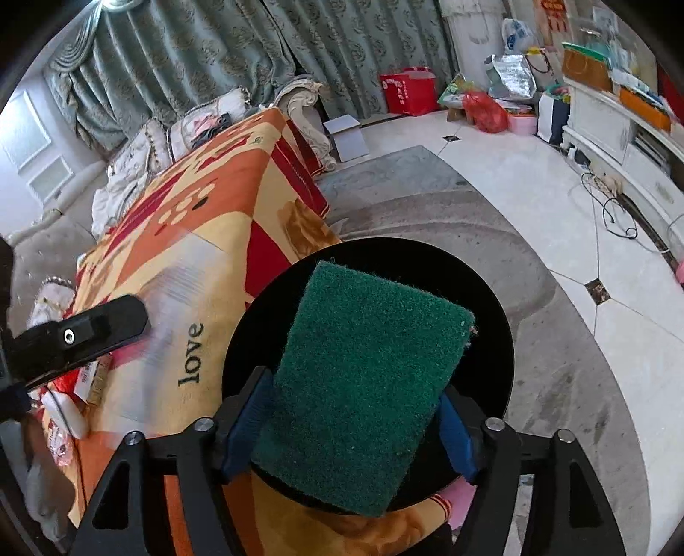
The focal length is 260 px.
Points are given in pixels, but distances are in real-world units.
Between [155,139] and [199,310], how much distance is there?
79.58 inches

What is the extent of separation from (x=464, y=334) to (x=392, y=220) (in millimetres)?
899

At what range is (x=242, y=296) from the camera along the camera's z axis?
0.241m

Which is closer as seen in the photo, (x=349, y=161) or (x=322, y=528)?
(x=322, y=528)

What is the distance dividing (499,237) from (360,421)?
85.9cm

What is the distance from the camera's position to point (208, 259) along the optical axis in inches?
10.26

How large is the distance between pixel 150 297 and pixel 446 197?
3.262 feet

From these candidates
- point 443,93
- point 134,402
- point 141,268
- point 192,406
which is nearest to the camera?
point 192,406

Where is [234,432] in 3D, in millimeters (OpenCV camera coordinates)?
(-34, 39, 69)

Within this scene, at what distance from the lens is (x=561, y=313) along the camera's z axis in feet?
1.794

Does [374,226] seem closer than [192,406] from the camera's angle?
No

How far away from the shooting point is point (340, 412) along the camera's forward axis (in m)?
0.099

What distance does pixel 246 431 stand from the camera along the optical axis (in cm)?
7.6

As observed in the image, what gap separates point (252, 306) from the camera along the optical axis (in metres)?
0.210

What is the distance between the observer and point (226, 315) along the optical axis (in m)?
0.215

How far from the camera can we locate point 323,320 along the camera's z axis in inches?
4.14

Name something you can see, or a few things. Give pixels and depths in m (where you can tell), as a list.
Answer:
- grey rug [428,214]: 0.889 m
- white TV cabinet [632,141]
- blurred white carton [180,291]: 0.247 m
- green scouring sponge [364,385]: 0.098 m

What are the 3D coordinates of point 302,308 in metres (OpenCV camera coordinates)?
(-0.017, 0.002, 0.108)
